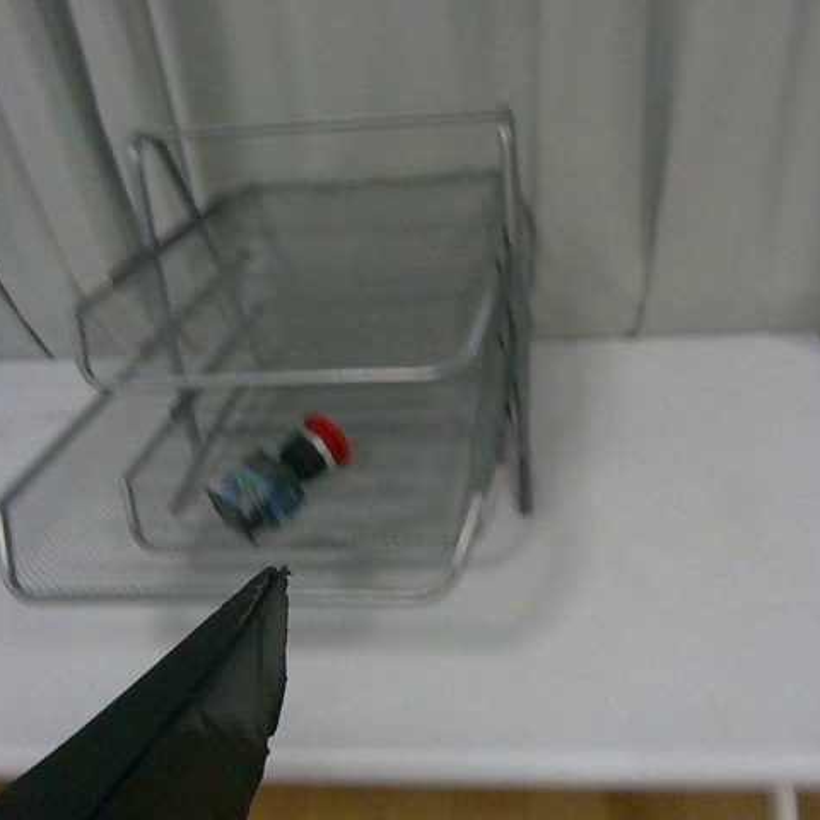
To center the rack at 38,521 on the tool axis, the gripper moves 25.1cm left and 16.4cm down.
